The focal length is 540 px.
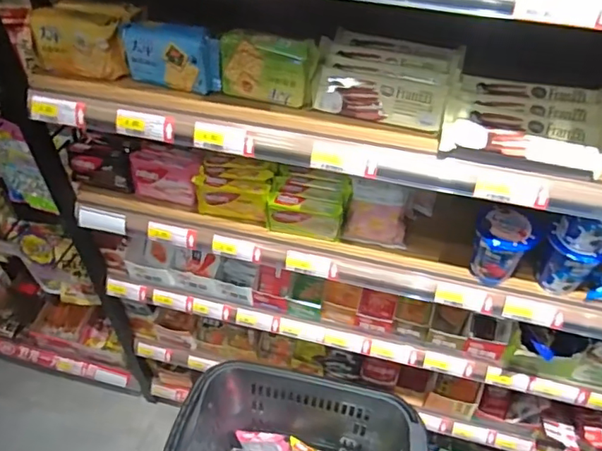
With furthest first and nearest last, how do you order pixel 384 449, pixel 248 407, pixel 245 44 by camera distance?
pixel 248 407 → pixel 384 449 → pixel 245 44

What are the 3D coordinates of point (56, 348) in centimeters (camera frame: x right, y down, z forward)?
(-70.0, 35.2, 153.3)

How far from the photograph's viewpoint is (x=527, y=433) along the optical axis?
3.874ft

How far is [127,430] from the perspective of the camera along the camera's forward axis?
1.549 m

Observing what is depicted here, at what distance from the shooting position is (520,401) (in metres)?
1.168

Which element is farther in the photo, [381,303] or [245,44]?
[381,303]

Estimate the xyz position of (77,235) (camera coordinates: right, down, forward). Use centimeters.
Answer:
(-45.8, 2.1, 110.2)

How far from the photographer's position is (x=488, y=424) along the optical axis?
3.920ft

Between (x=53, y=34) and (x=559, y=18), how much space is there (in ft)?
2.262

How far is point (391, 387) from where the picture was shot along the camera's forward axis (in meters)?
1.211

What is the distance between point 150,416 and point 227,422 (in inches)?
13.88

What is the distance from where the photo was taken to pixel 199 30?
772 millimetres

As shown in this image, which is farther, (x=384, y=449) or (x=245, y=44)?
(x=384, y=449)

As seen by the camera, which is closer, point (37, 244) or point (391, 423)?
point (391, 423)

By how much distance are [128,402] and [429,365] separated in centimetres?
95.8

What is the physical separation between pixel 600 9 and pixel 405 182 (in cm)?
30.6

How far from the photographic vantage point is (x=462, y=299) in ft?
2.921

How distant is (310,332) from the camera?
109.5 cm

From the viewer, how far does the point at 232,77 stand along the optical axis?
781mm

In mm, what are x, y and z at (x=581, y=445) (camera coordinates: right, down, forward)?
(587, 461, 1121)

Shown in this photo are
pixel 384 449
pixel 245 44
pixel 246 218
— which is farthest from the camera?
pixel 384 449

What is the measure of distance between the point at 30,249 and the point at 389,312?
934 millimetres

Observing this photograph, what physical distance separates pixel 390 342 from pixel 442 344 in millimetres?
98
